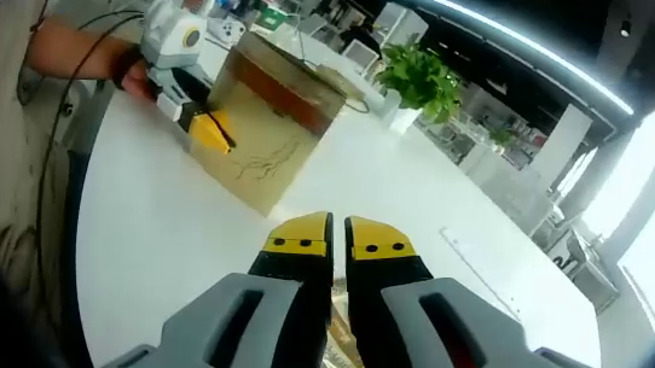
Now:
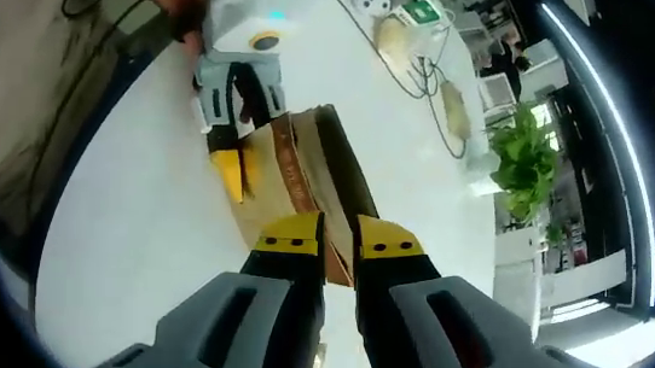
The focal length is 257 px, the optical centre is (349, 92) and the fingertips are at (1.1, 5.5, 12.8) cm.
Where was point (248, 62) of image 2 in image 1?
[181, 66]
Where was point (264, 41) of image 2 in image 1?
[192, 36]
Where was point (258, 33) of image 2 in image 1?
[187, 30]
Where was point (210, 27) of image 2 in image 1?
[150, 45]
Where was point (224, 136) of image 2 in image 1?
[193, 109]
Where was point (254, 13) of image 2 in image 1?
[181, 18]
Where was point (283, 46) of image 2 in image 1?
[201, 42]
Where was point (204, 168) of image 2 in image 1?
[183, 162]
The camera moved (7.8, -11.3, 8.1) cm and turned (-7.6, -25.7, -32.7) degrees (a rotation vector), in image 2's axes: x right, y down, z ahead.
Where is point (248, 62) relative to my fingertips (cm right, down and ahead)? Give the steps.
Same point in image 1: (181, 66)
Lens distortion: too large to triangulate
Depth ≈ 23.4 cm
Right of the camera ≈ -9.8 cm
Down from the camera ≈ -3.0 cm
Offset = (right, down, depth) - fingertips = (-9.8, -3.0, 23.4) - (1.1, 5.5, 12.8) = (-10.9, -8.5, 10.6) cm
If I closed now, would that point be between the fingertips? no
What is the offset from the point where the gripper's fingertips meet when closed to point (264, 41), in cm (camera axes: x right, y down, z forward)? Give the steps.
Same point in image 1: (192, 36)
Lens distortion: too large to triangulate
Depth ≈ 20.1 cm
Right of the camera ≈ -7.0 cm
Down from the camera ≈ -4.2 cm
Offset = (right, down, depth) - fingertips = (-7.0, -4.2, 20.1) - (1.1, 5.5, 12.8) = (-8.1, -9.7, 7.3) cm
If I closed now, would that point be between the fingertips? no
